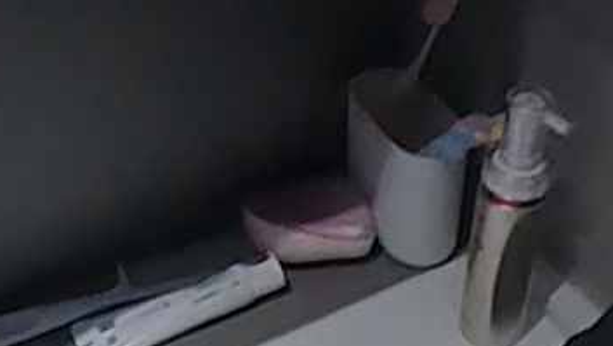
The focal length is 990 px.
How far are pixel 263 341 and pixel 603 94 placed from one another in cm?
26.5

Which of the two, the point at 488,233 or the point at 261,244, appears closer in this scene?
the point at 488,233

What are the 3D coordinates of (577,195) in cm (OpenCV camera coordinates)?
(17.2, 1.4, 62.7)

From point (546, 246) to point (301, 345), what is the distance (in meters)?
0.170

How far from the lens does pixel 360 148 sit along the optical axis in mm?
694

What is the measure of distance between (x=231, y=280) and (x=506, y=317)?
180 mm

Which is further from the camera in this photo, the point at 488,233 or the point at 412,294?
the point at 412,294

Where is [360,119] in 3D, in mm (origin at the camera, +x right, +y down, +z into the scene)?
(37, -37, 686)

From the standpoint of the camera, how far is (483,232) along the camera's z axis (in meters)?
0.586

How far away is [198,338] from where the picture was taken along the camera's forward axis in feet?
2.072

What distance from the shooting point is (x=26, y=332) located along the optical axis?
632mm

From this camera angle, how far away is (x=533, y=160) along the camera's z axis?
1.787 feet

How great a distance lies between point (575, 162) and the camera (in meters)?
0.627

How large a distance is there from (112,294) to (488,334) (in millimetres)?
247

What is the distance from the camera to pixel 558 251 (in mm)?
632

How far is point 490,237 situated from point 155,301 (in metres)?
0.220

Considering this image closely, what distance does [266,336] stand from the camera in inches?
25.14

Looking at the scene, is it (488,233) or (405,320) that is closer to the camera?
(488,233)

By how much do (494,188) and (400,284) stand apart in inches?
5.02

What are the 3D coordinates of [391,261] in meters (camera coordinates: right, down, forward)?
(0.059, 0.061, 0.683)

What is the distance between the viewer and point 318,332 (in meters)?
0.639
